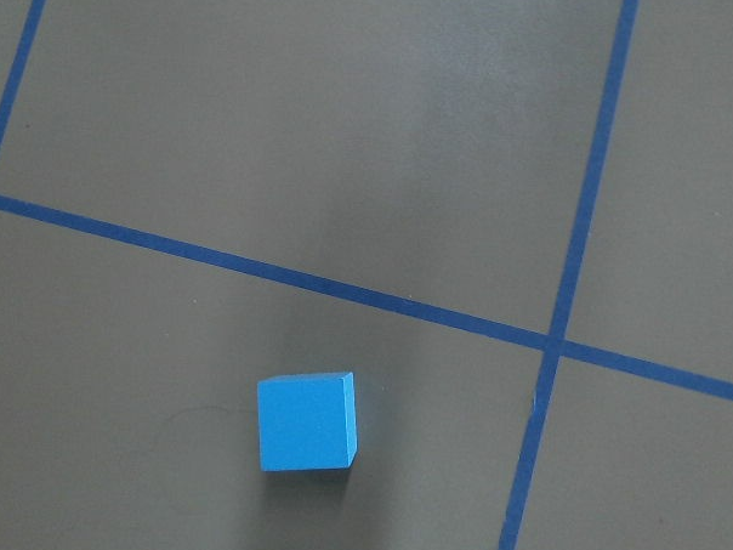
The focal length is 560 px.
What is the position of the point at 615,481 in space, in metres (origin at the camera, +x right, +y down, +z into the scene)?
(0.152, 0.126, 0.343)

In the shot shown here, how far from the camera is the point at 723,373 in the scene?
342 mm

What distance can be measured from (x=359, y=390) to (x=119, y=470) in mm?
168

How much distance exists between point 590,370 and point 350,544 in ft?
0.61

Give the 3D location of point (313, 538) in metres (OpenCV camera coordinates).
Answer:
(-0.034, 0.167, 0.355)

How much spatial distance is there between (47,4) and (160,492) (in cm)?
35.1

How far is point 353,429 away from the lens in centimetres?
34.1

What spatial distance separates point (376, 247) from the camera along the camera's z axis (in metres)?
0.36

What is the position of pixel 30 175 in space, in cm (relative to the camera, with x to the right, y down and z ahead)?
(-23.4, -7.0, 38.9)

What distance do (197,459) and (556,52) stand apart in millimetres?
354

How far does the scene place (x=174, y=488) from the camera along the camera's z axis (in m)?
0.36

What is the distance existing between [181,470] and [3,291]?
175 mm

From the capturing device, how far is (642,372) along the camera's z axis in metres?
0.35

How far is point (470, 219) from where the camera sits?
0.36m

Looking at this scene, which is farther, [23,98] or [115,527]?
[23,98]

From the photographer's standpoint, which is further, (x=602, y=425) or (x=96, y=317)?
(x=96, y=317)

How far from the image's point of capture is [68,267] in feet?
1.25

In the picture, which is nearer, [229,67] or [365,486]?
[365,486]

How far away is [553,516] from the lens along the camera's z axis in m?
0.34

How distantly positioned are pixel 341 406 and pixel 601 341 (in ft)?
0.55

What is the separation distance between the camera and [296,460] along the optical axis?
0.31 metres
